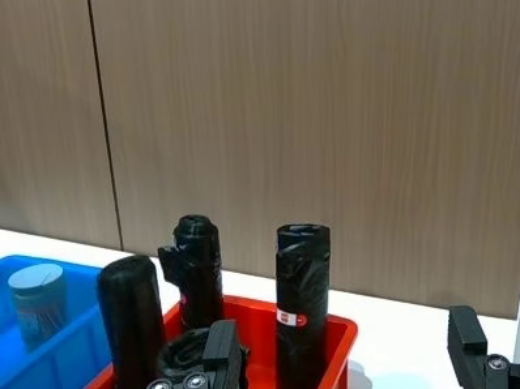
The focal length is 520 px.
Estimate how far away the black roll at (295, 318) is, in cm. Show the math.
True size ≈ 4.0 cm
Opposite edges: (277, 318), (324, 318)
Apparent size = 324 − 277 = 47 px
Distance = focal length × true size ÷ apparent size = 520 × 4.0 ÷ 47 = 44.3 cm
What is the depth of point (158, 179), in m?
0.691
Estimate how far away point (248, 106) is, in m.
0.617
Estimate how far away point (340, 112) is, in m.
0.584
